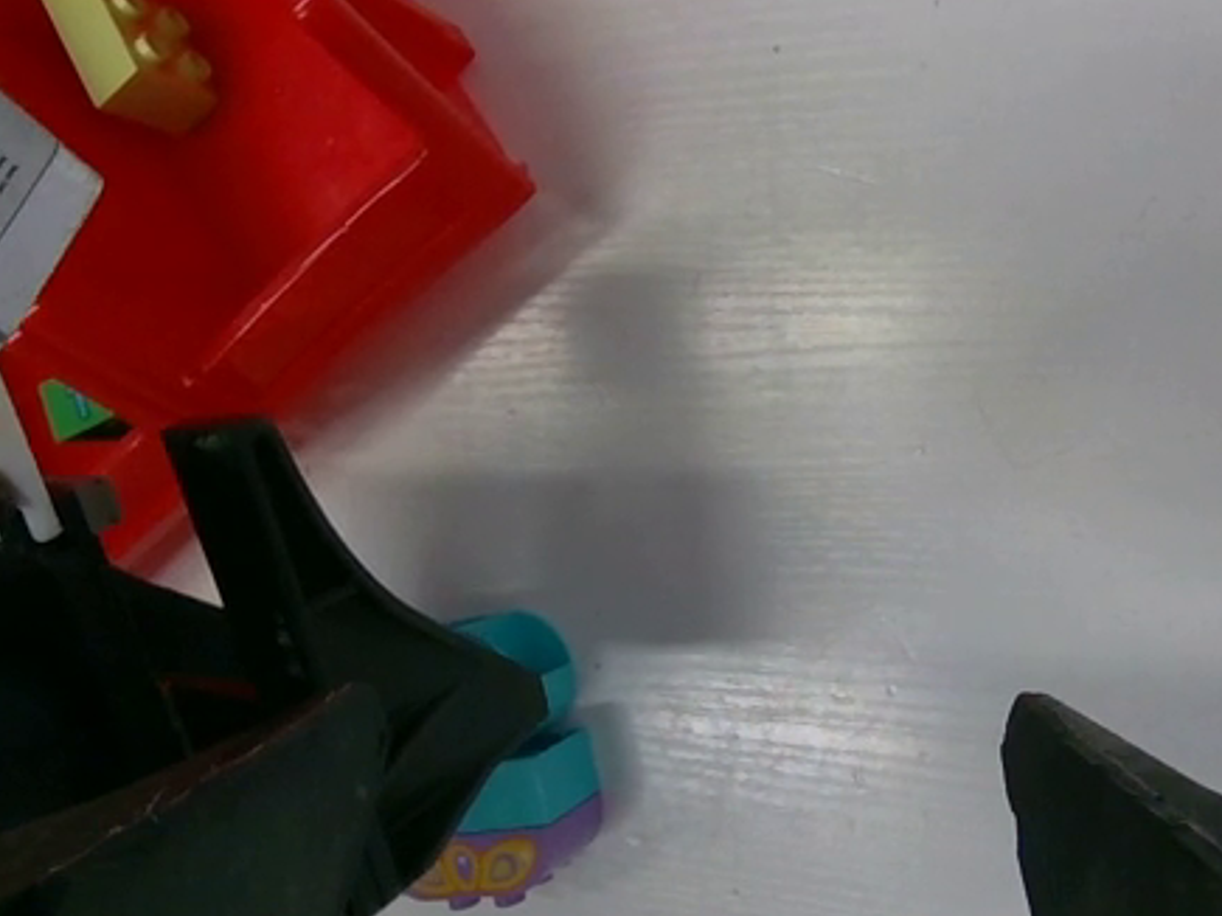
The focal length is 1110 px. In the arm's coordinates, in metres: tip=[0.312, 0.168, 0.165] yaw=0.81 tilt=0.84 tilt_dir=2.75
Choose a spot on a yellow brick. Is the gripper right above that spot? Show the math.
Yellow brick: pixel (122, 49)
Going straight down, the gripper lands at: (926, 596)
Error right in the image ≈ -0.222 m
Error up in the image ≈ 0.152 m
Image right, in the arm's axes = (cos(yaw), sin(yaw)) = (cos(0.81), sin(0.81)) = (0.689, 0.724)
Image up, in the arm's axes = (-sin(yaw), cos(yaw)) = (-0.724, 0.689)
Move = error right × image right + error up × image up = -0.222 × (0.689, 0.724) + 0.152 × (-0.724, 0.689) = (-0.263, -0.056) m
Target = tip + move = (0.312, 0.168) + (-0.263, -0.056) = (0.049, 0.112) m
Length of the move = √((-0.263)² + (-0.056)²) = 0.269 m
Lined up (within 0.02 m)? 0.269 ≥ 0.02, so no
